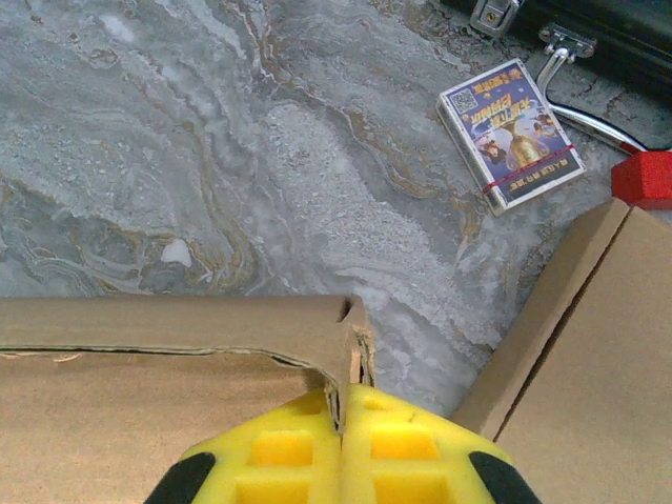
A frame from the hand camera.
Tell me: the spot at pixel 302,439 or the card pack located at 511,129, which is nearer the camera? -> the spot at pixel 302,439
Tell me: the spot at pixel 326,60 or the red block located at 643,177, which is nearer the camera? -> the red block located at 643,177
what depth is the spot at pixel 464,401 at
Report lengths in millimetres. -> about 252 mm
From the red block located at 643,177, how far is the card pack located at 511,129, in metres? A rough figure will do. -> about 0.08 m
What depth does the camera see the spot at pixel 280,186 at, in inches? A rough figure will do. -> about 11 in
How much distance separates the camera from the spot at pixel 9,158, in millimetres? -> about 295 mm
